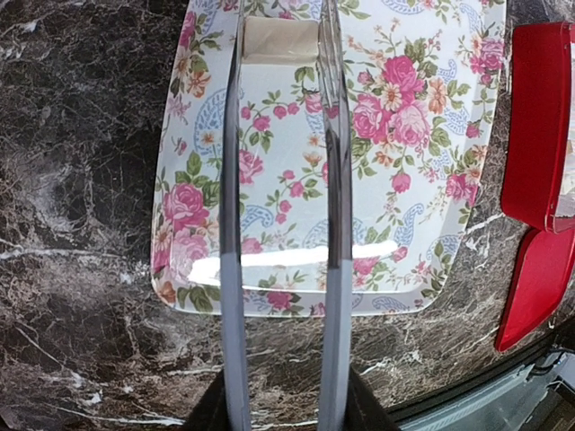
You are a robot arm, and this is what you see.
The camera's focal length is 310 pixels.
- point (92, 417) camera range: 198 millimetres.
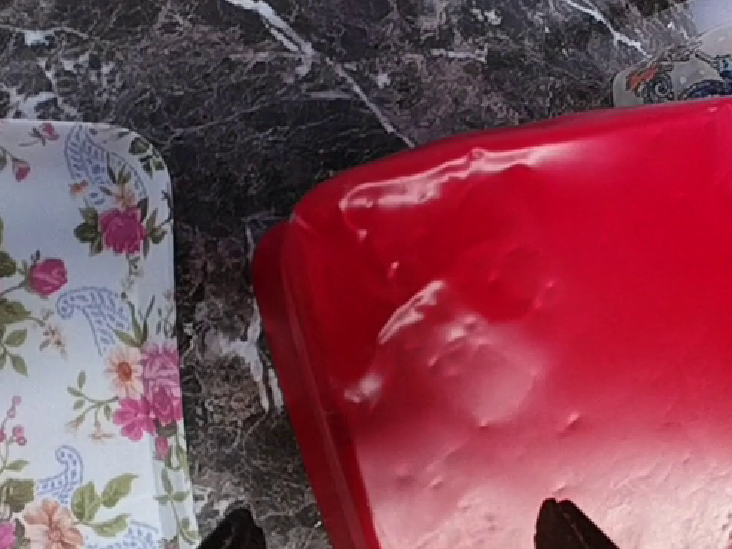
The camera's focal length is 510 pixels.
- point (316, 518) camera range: 194 millimetres.
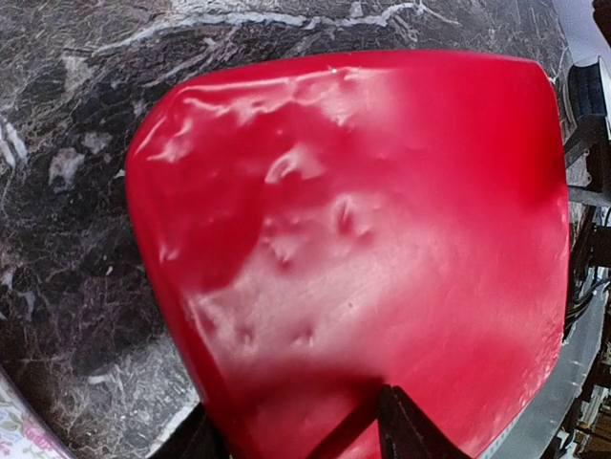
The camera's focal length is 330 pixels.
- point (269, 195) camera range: 65 millimetres.
